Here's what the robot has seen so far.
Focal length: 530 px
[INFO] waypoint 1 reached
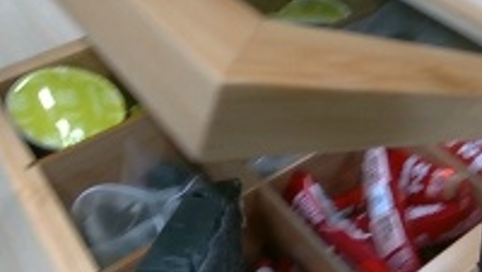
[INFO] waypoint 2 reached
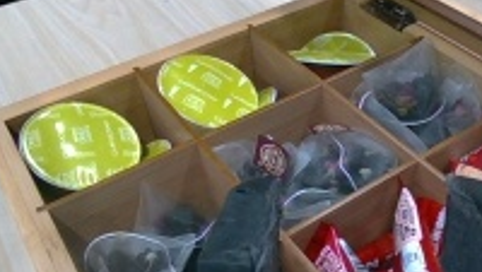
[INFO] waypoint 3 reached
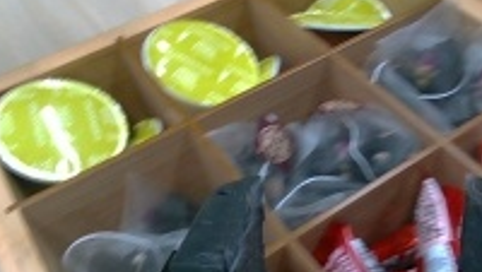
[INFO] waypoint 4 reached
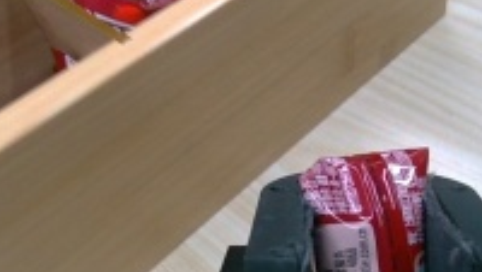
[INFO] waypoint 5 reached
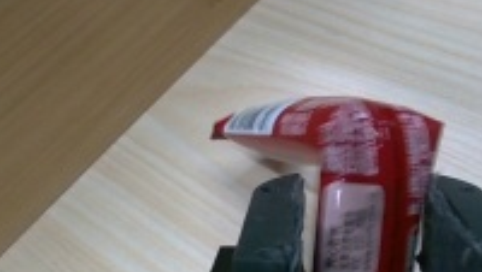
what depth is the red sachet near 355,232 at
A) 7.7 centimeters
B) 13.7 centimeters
A) 7.7 centimeters
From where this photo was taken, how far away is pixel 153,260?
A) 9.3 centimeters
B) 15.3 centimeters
B) 15.3 centimeters
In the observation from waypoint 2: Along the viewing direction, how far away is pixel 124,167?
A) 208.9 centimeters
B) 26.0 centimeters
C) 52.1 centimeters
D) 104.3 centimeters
B) 26.0 centimeters
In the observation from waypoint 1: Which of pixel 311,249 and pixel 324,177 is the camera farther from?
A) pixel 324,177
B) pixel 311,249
A) pixel 324,177
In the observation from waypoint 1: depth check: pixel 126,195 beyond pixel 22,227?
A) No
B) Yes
A) No
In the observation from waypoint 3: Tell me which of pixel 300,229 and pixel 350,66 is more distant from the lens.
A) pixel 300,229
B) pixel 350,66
B) pixel 350,66
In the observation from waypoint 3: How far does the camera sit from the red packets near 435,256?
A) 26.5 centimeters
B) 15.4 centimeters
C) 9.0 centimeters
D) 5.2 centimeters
B) 15.4 centimeters
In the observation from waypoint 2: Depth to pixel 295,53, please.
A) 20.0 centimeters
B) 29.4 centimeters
B) 29.4 centimeters
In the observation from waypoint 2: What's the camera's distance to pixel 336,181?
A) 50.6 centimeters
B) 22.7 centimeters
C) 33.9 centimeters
B) 22.7 centimeters
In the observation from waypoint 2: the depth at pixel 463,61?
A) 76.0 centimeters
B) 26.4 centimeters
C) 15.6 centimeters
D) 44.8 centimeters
B) 26.4 centimeters
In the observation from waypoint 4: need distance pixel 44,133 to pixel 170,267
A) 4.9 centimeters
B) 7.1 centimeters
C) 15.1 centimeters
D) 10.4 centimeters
B) 7.1 centimeters
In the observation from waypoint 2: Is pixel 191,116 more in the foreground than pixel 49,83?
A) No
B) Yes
B) Yes
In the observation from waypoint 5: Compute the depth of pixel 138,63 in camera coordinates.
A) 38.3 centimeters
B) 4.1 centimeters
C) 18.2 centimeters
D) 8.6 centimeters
C) 18.2 centimeters
